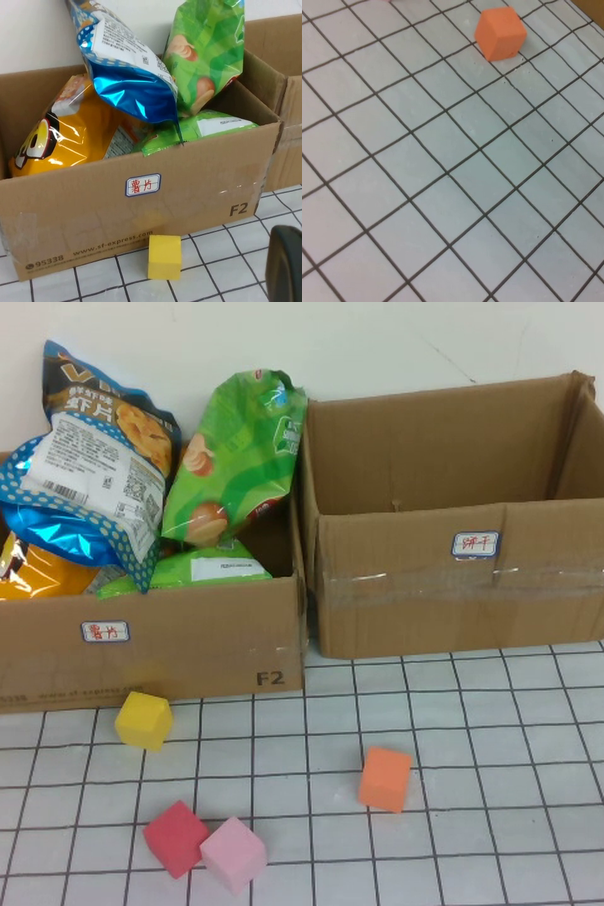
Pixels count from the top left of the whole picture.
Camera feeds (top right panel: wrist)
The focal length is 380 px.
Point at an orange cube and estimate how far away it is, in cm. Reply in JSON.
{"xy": [500, 32], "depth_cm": 36.6}
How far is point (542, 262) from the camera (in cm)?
31.4
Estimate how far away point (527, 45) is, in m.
0.425
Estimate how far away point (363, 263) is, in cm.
27.2
